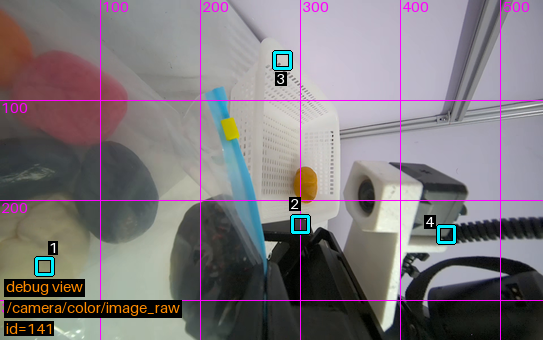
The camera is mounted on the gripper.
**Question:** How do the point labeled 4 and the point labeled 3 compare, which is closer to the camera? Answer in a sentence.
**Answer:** The point labeled 4 is the nearer one.

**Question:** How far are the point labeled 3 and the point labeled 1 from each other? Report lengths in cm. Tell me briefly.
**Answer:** About 34.7 centimetres apart.

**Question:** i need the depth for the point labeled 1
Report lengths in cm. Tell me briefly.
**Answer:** 14.8 centimetres from the camera.

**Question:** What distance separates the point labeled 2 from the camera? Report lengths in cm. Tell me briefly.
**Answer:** Depth: 16.2 centimetres.

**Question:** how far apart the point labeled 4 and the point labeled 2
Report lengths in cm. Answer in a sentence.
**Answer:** It comes to 9.2 centimetres.

